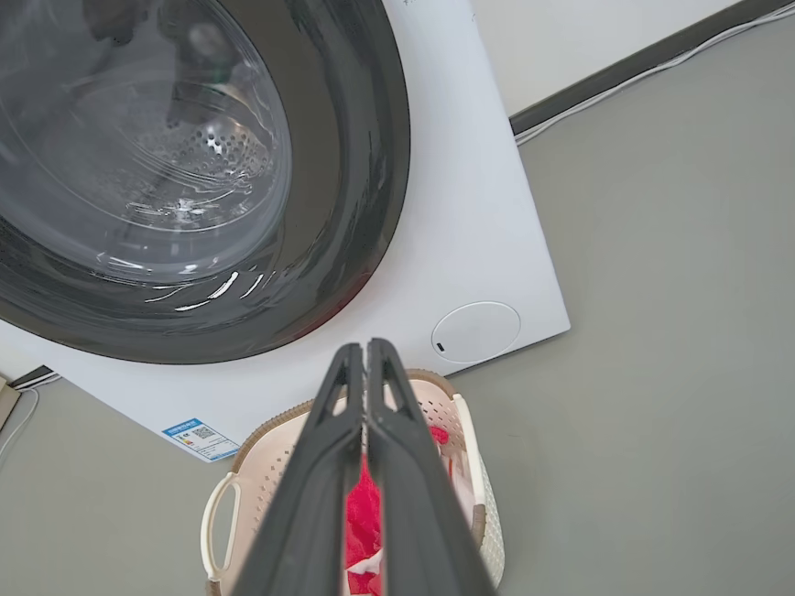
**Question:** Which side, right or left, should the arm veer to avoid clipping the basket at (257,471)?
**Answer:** right

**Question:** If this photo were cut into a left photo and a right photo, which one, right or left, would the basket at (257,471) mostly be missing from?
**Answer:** right

